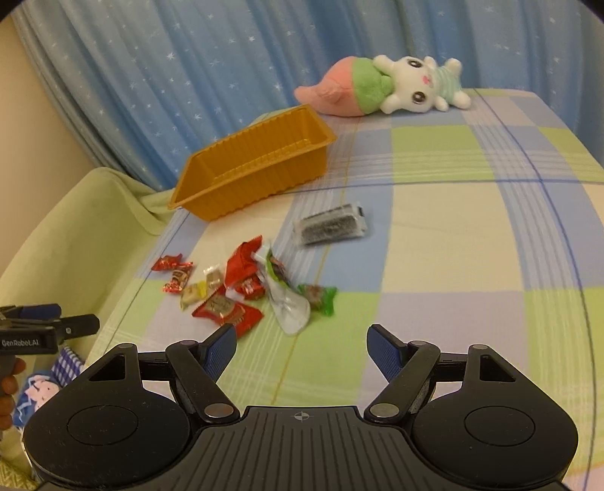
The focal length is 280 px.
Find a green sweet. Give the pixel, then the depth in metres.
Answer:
(319,297), 0.273 metres

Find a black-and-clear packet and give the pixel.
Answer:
(330,225)

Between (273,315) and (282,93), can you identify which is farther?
(282,93)

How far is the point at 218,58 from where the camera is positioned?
70.0 centimetres

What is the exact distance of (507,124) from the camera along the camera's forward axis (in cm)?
37.2

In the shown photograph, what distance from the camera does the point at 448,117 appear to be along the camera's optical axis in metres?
0.440

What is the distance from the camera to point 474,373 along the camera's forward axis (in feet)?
0.216

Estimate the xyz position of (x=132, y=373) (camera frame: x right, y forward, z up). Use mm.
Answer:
(-48, 65, -32)

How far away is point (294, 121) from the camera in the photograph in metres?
0.514

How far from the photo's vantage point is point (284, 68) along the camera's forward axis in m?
0.699

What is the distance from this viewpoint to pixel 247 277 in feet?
1.088

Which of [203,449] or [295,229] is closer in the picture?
[203,449]

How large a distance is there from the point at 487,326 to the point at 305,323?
171 mm

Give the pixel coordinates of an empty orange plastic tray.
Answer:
[211,178]

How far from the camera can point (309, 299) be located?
0.905 ft

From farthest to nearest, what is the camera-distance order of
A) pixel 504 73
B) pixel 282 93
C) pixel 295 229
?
pixel 282 93
pixel 504 73
pixel 295 229

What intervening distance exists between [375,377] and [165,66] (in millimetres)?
1060

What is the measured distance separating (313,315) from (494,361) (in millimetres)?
216

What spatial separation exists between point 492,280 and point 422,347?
0.202 meters

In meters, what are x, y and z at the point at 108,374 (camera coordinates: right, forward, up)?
(-0.059, 0.067, -0.035)

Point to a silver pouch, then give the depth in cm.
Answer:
[289, 306], 28.4 cm
